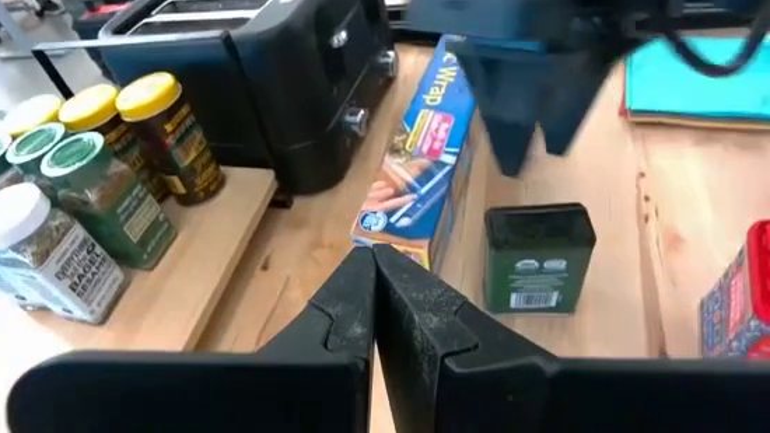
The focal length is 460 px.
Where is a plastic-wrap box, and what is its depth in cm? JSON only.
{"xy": [413, 205], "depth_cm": 32.8}
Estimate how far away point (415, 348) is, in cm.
7.0
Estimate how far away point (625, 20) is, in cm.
21.2
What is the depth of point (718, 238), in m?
0.32
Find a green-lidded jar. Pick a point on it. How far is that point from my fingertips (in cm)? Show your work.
Where the fingertips would meet: pixel (367, 265), depth ≈ 11.0 cm
Green-lidded jar: pixel (102, 194), depth ≈ 30.9 cm
Forward = object depth - fingertip depth = 30.9 - 11.0 = 19.9 cm
Right of the fingertips ≈ -16.2 cm
Down from the fingertips ≈ -1.3 cm
Straight-line distance = sqrt(forward^2 + right^2 + down^2) = sqrt(19.9^2 + (-16.2)^2 + (-1.3)^2) = 25.7 cm
